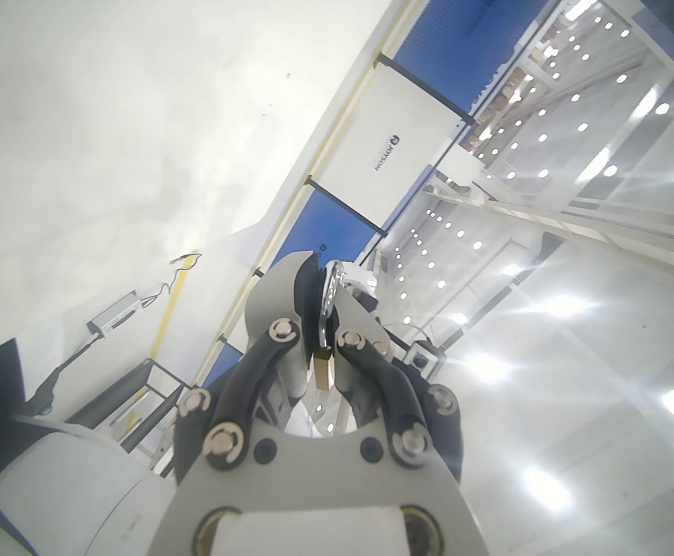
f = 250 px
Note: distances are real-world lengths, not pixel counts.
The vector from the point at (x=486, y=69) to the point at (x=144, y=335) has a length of 3.9 m.
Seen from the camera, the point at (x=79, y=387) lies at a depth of 1.5 m.
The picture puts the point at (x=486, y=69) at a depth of 2.3 m.
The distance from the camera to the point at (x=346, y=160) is 2.9 m.
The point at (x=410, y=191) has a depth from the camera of 2.9 m.
